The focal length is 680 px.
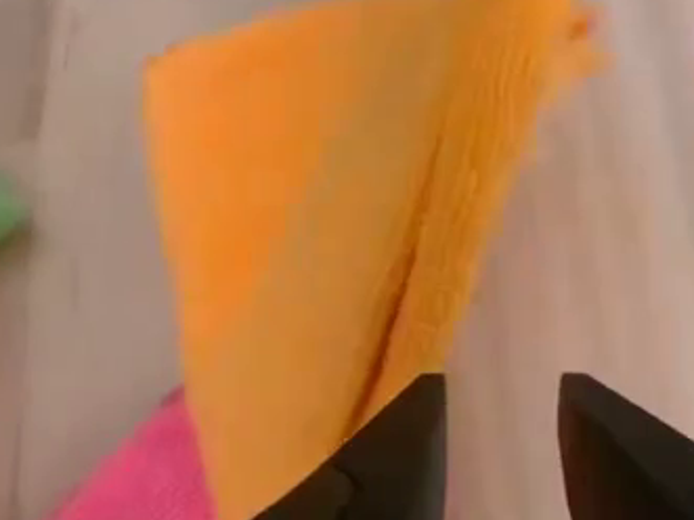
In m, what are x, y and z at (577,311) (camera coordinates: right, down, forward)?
(0.090, 0.020, 0.256)

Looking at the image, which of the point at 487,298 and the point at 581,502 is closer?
the point at 581,502

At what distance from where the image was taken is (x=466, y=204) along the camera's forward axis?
0.352 ft

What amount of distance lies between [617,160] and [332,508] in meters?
0.252

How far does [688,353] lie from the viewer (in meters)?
0.254

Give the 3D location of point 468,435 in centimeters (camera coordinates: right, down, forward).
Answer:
(4.4, 6.3, 24.0)

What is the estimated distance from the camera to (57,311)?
0.246 m

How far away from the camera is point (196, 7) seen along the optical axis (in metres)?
0.284

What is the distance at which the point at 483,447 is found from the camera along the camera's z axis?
0.785 feet

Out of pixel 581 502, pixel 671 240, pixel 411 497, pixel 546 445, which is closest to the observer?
pixel 411 497

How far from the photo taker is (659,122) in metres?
0.284

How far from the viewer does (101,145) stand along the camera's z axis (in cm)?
26.4

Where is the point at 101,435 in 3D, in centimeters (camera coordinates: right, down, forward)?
(-7.9, 5.7, 23.4)

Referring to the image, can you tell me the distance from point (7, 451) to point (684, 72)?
11.98 inches

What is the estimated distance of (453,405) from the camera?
24.3 cm

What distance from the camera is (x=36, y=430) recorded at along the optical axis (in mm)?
234

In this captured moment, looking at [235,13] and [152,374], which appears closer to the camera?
[152,374]

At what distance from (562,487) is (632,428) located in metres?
0.174

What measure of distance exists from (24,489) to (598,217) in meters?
0.226

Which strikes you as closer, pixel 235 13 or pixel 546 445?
pixel 546 445

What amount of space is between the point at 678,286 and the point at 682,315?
12mm

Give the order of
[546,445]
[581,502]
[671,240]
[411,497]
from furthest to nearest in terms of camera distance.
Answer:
[671,240] > [546,445] > [581,502] > [411,497]

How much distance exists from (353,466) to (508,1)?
6.8 centimetres
